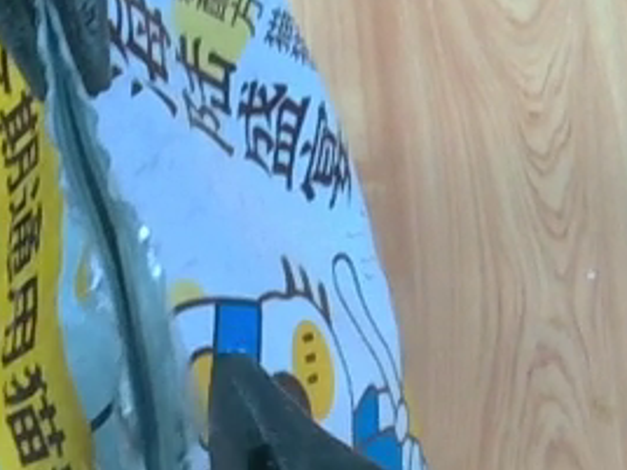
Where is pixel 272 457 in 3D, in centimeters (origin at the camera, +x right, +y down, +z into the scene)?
(-0.4, 2.1, 9.7)

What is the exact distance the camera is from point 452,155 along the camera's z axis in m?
0.453

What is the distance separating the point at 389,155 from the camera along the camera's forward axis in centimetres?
44.6

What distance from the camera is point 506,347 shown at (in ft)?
1.422

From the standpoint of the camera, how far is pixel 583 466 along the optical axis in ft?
1.401

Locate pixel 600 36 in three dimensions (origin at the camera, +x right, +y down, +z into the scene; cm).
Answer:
(12.7, -9.1, 48.8)

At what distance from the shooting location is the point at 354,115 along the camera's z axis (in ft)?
1.468

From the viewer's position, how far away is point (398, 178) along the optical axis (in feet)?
1.457

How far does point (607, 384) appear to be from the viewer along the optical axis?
1.442ft

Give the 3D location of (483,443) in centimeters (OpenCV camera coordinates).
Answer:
(6.5, 8.4, 41.9)

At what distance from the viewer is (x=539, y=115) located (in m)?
0.468

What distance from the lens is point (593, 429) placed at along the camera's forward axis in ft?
1.418
